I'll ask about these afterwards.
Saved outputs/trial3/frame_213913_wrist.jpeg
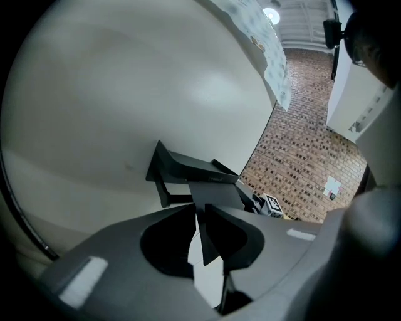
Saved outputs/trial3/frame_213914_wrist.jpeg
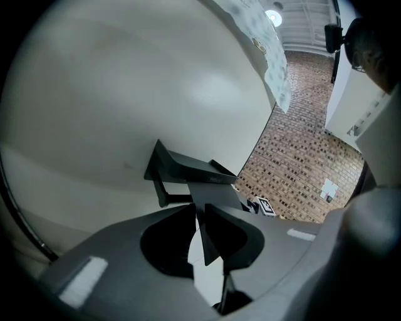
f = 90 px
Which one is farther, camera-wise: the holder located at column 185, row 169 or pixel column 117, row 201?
Pixel column 117, row 201 is farther.
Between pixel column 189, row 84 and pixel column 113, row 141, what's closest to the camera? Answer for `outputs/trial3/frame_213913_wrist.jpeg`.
Going with pixel column 113, row 141.
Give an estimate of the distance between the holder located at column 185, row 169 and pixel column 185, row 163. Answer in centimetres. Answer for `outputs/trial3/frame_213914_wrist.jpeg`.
Somewhere around 6.8 centimeters.
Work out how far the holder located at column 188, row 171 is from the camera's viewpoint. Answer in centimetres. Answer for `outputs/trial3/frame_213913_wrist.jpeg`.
Somewhere near 14.0 centimeters.
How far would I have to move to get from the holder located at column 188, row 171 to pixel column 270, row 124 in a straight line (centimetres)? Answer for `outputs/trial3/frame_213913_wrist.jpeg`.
Estimated: 255.6 centimeters.
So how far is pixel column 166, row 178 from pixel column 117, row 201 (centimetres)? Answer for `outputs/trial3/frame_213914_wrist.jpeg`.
I'd say 13.6 centimeters.
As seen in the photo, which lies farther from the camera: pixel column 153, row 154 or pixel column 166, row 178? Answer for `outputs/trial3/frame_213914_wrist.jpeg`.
It would be pixel column 166, row 178.
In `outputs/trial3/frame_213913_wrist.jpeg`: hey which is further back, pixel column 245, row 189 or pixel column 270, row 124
Pixel column 270, row 124 is the more distant one.
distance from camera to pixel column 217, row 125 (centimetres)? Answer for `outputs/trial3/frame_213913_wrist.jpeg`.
Somewhere near 23.9 centimeters.
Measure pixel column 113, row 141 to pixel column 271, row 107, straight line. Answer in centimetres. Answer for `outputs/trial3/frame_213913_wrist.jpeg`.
approx 59.8 centimeters
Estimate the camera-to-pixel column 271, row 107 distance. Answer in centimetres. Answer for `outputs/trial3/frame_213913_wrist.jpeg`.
It's roughly 36.7 centimeters from the lens.
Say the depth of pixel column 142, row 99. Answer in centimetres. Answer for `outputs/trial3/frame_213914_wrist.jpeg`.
12.9 centimeters from the camera.
